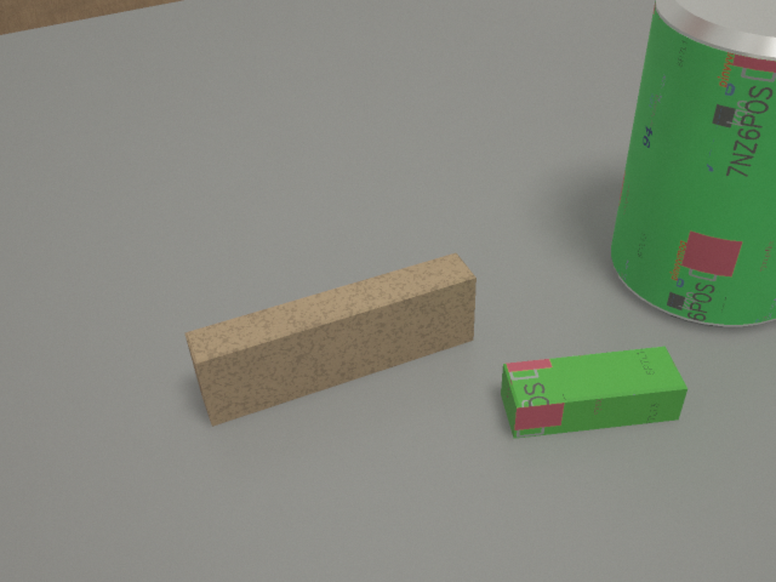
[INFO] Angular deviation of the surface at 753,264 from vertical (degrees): 0
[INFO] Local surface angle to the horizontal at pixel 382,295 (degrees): 0
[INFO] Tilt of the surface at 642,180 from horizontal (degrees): 90
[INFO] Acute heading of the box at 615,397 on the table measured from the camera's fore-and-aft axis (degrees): 85
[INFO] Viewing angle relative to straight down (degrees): 49
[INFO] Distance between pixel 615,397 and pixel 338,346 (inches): 4
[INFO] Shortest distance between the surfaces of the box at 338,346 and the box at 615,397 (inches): 1
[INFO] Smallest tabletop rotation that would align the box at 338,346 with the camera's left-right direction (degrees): 23
